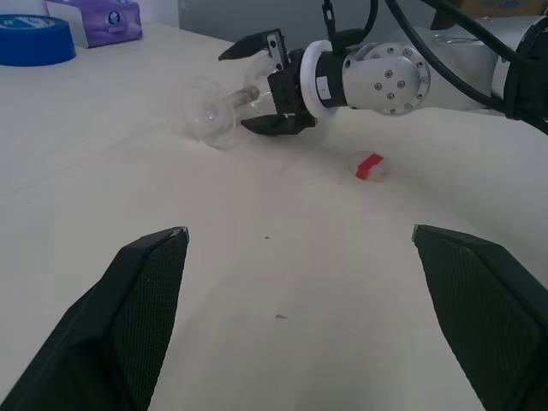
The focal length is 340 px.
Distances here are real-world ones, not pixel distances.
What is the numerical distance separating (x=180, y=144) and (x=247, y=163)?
2.87 inches

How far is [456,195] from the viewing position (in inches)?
12.01

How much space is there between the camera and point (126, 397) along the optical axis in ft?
0.208

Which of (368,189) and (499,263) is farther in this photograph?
(368,189)

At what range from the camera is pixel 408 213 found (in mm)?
279

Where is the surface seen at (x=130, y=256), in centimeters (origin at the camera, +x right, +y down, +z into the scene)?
(-3.2, 1.1, 7.5)

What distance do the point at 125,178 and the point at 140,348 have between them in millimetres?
241

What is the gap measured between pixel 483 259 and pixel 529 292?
1.1 cm

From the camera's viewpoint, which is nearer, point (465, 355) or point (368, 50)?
point (465, 355)

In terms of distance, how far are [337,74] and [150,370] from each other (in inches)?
10.22

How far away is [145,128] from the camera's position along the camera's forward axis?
0.352 m

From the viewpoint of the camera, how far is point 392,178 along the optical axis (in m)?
0.321

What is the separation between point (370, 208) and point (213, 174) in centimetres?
13.8

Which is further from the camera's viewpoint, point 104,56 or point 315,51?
point 104,56

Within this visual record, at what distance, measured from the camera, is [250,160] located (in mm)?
325

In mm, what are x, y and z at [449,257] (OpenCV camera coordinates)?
(44, 13, 84)

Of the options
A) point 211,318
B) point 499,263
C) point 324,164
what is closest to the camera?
point 499,263

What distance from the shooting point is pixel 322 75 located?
0.924ft

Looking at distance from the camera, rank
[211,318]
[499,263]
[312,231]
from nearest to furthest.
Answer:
1. [499,263]
2. [211,318]
3. [312,231]

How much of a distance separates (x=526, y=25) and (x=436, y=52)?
1.96 inches

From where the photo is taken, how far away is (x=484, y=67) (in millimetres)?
216

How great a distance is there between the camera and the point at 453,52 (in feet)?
0.733

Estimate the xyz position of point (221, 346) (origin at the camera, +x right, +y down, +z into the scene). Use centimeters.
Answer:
(-2.7, 7.3, 17.5)
